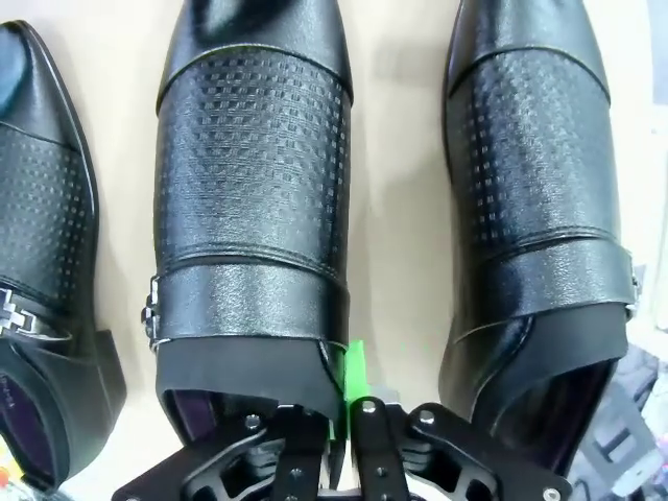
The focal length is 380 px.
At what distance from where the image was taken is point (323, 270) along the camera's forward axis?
0.389 feet

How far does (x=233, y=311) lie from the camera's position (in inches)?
4.19

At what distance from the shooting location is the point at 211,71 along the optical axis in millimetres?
119

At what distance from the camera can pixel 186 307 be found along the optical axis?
0.108 meters

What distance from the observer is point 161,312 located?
0.111m

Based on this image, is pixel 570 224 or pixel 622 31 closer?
pixel 570 224

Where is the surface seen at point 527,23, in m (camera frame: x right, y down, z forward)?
(0.076, -0.092, 0.114)

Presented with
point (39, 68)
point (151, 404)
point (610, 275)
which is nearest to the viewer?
point (610, 275)

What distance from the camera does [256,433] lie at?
0.093 m

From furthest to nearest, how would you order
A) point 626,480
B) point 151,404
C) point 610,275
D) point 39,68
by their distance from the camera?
point 626,480 → point 151,404 → point 39,68 → point 610,275

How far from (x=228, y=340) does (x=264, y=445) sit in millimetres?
31

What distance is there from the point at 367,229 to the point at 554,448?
141 mm

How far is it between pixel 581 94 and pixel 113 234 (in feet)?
0.784

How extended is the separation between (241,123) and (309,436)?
99 mm

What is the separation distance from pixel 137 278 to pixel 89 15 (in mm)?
154

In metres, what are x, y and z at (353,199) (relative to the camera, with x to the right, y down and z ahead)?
(0.010, -0.029, 0.181)

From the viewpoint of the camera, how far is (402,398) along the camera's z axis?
0.228 m

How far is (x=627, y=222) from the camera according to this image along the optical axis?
7.15 inches

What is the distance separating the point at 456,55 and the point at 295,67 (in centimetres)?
6.8

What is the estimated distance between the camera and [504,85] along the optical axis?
0.122 metres

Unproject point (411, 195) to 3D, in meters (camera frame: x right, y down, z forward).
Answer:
(0.038, -0.031, 0.180)

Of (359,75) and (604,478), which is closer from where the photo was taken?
(359,75)

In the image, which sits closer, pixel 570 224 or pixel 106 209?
pixel 570 224
